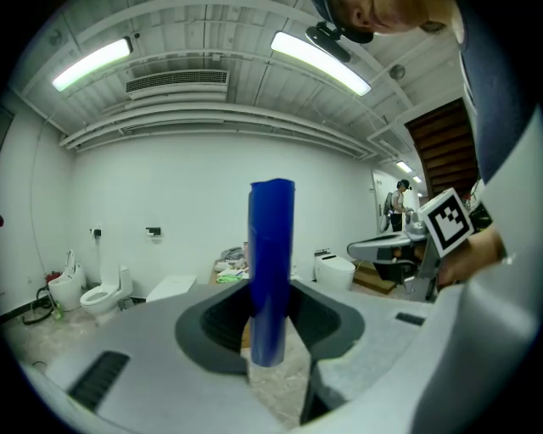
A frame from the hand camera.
Prompt: Estimate depth: the point at 290,127. Roughly is fine.
Response: Estimated at 164cm.

Prompt: Which of the point at 294,255 and the point at 176,275 is at the front, depth-wise?
Response: The point at 176,275 is nearer.

Prompt: Given the point at 279,99 and the point at 329,144, return the one closer to the camera.
Response: The point at 279,99, it seems.

